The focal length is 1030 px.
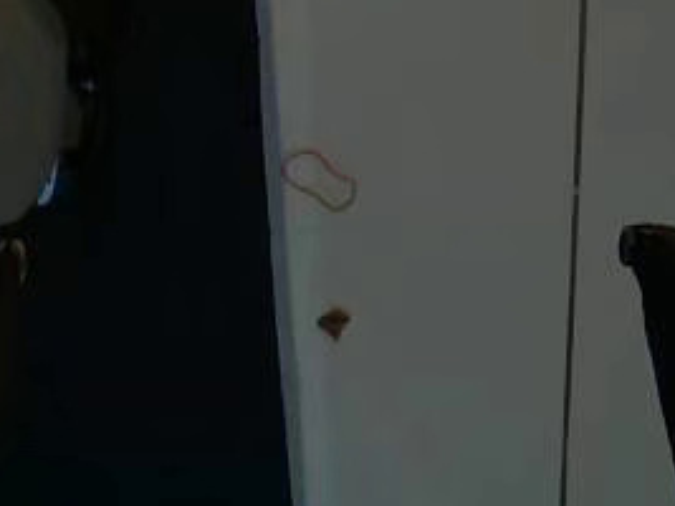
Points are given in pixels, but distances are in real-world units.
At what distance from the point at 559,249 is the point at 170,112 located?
0.286 metres

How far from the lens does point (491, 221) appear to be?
71.3 centimetres

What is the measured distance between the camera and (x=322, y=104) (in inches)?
25.95

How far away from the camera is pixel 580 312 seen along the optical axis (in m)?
0.752

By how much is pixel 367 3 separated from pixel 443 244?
0.578 feet

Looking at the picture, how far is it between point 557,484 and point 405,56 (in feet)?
1.171

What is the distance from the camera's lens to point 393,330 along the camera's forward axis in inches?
28.96

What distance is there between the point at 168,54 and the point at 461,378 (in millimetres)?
316

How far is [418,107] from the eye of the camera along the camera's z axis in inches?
26.44

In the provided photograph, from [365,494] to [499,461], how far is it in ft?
0.335

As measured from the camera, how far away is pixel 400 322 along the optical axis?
73.4cm

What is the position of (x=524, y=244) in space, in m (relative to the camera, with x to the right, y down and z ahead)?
(0.127, -0.008, 0.724)

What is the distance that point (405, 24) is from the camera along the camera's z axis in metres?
0.647

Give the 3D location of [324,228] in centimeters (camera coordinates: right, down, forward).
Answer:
(-0.9, -1.7, 69.5)

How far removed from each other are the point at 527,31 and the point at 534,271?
0.561 ft

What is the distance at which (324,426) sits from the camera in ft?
2.489

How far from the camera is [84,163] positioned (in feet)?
2.117

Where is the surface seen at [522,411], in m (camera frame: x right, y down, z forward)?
(0.132, 0.112, 0.780)
